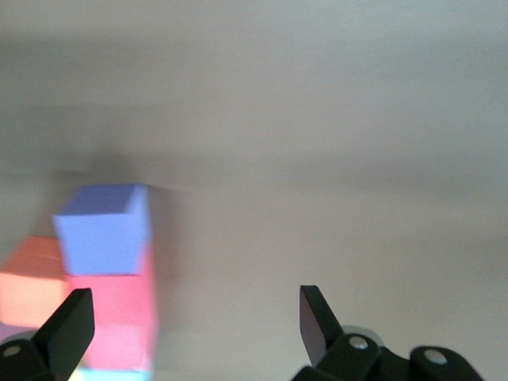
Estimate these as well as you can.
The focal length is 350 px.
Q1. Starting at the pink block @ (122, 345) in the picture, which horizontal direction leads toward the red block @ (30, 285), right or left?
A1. Left

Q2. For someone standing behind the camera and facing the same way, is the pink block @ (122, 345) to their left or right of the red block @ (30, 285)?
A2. Right

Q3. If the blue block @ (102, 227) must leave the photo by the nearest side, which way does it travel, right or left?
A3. Left

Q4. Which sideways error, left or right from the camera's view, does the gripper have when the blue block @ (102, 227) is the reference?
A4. Right

